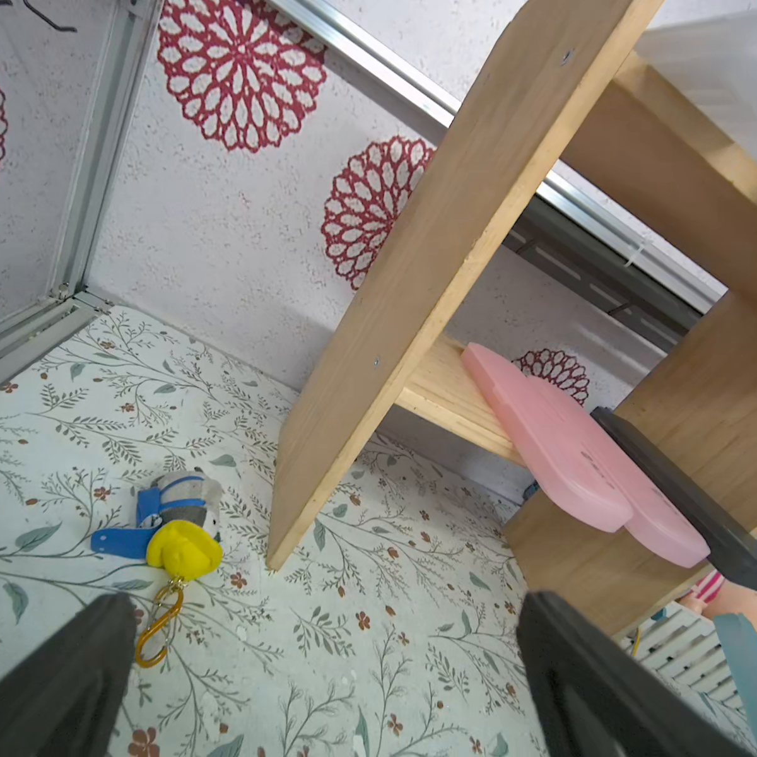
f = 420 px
Which side would I find the small yellow-and-blue keychain toy @ (172, 540) on relative to my fingers, left or right?
left

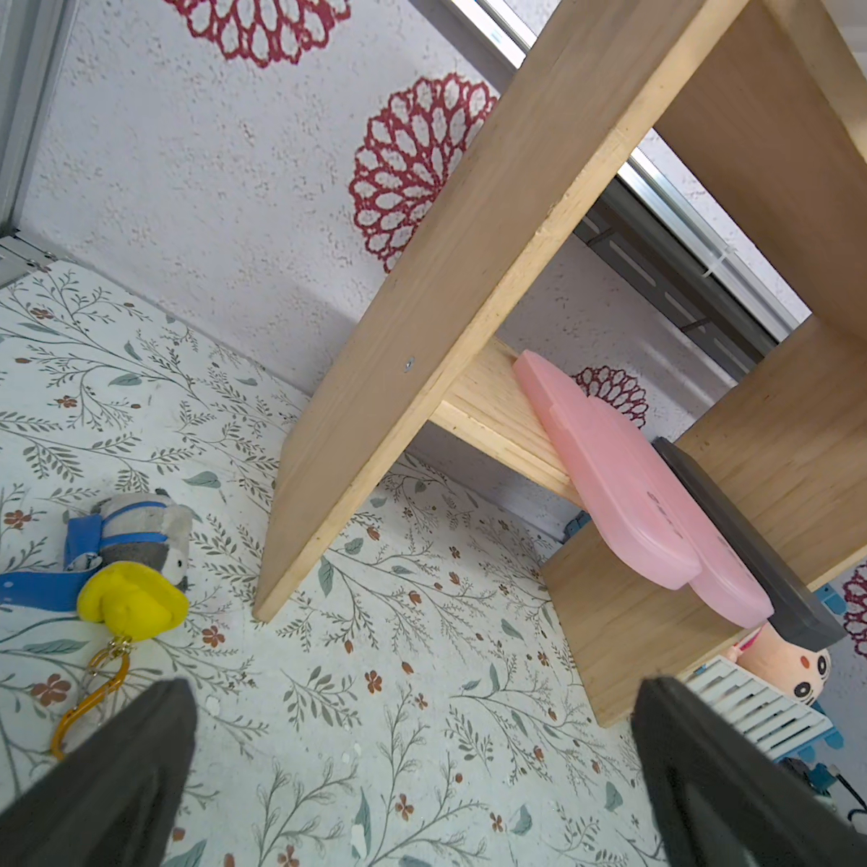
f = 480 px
Which side would I find the small yellow-and-blue keychain toy @ (121, 579) on relative to my fingers, left or right?
left

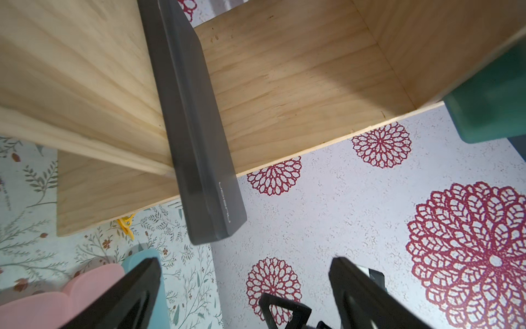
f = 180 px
Which side would I find the yellow keychain @ (125, 224) on relative to my fingers, left or right?
left

